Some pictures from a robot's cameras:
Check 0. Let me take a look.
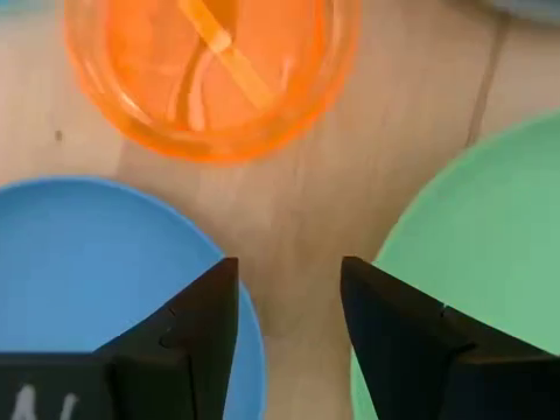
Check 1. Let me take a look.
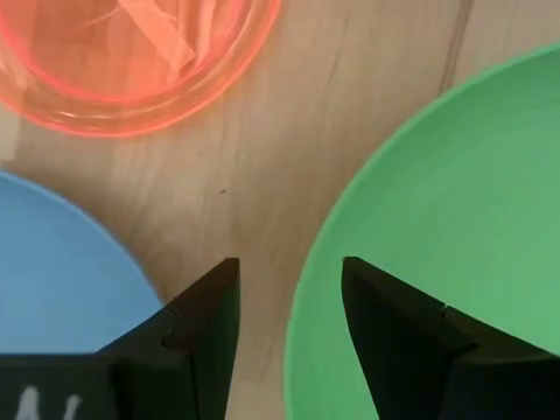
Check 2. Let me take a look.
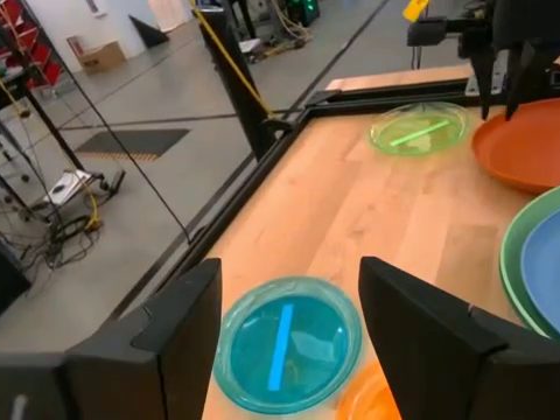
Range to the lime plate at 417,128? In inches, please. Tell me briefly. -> Looks like 24.4 inches.
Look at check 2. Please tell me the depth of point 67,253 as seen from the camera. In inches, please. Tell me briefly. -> Maybe 91.2 inches.
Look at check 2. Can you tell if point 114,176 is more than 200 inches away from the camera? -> No
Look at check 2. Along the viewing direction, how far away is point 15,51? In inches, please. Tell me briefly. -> Around 86.6 inches.
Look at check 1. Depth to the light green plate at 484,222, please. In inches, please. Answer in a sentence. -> The camera is 7.0 inches from the light green plate at 484,222.
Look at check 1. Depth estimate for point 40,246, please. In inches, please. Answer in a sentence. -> The depth is 6.7 inches.
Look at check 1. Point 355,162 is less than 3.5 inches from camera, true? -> No
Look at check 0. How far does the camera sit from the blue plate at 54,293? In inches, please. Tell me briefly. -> 7.8 inches, roughly.
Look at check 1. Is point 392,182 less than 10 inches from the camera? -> Yes
